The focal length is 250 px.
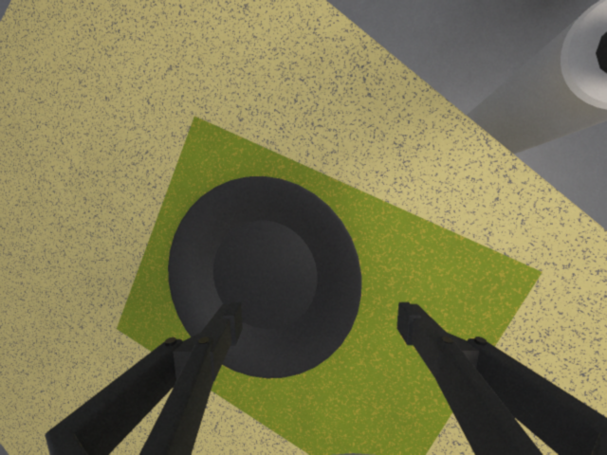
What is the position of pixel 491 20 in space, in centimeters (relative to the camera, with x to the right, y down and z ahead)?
(62.8, -69.1, 84.0)

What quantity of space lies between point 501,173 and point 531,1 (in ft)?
3.462

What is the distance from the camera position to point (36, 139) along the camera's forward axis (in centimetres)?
34.2

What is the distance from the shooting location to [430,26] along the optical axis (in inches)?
34.60

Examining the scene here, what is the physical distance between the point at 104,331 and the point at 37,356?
0.134 metres

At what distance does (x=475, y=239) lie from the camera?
239mm

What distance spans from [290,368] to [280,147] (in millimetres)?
235

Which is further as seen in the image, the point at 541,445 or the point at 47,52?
the point at 47,52

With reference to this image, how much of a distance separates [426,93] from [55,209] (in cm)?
47.7

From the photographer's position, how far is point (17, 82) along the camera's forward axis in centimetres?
34.3

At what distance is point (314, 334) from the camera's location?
0.264 metres

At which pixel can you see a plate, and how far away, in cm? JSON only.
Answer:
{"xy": [268, 272], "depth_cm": 27.9}

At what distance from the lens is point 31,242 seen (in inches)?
14.01

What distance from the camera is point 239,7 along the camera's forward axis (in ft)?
0.893

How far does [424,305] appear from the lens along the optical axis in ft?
0.825

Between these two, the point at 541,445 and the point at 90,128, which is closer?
the point at 541,445

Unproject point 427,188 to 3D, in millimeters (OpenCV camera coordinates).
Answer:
(121, -38, 245)

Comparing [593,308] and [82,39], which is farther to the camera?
[82,39]
